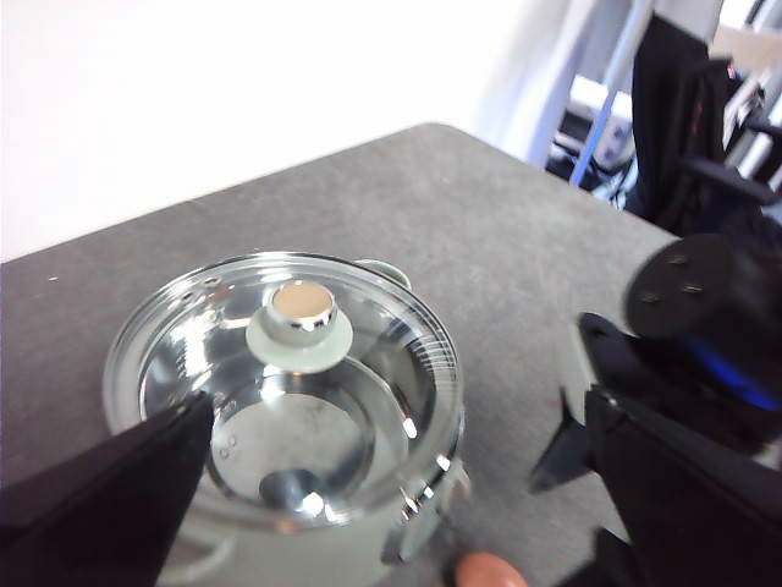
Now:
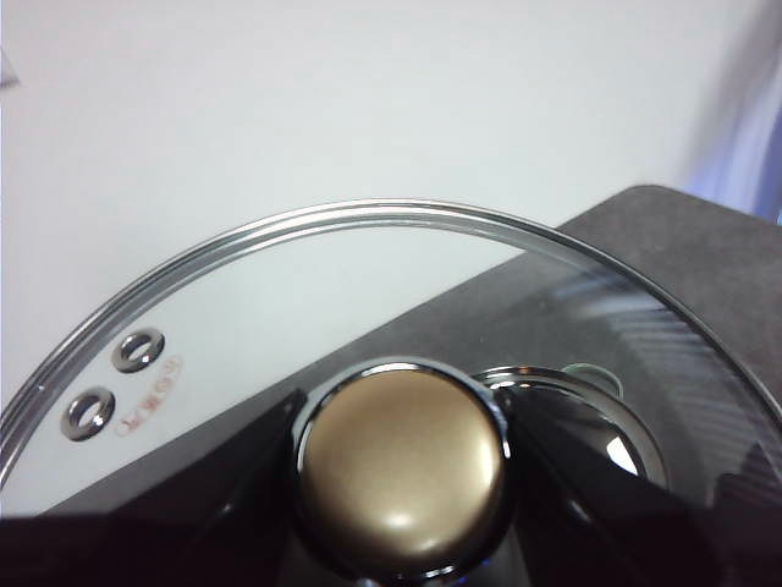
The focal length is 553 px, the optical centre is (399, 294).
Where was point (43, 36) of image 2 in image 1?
out of view
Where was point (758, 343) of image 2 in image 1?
[530, 273]
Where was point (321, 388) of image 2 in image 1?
moved
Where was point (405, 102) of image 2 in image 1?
out of view
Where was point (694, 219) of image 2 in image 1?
[479, 159]
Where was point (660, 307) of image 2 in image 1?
moved
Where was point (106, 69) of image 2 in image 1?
out of view
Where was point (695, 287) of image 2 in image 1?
[478, 220]
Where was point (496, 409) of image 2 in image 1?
on the gripper
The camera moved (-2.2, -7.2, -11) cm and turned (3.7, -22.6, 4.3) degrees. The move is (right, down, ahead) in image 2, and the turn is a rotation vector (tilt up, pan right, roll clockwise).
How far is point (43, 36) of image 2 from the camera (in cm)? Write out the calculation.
Same point in image 1: out of view, so can't triangulate
Depth ≈ 50.1 cm
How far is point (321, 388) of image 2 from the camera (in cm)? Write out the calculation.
Same point in image 1: it moved, so can't triangulate
Depth ≈ 10.5 cm
